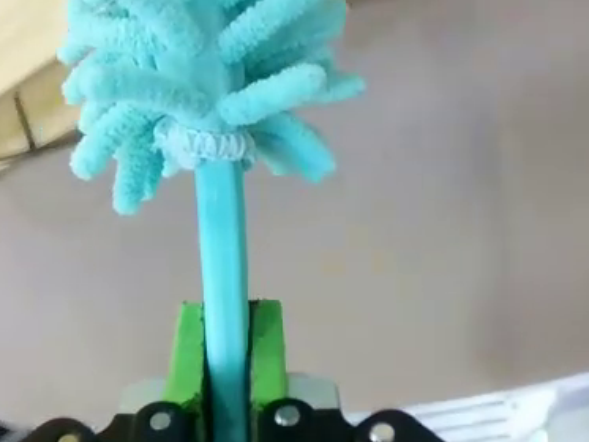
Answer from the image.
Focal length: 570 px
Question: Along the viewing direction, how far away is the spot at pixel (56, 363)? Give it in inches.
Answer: 33.2

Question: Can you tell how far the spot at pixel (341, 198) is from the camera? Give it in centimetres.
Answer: 58.6

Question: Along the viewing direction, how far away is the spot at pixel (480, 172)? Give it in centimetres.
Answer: 52.5

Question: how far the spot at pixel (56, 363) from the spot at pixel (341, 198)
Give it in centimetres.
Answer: 56.2

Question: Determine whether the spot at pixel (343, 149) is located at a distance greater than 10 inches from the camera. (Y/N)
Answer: Y

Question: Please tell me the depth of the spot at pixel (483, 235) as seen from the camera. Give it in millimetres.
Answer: 542

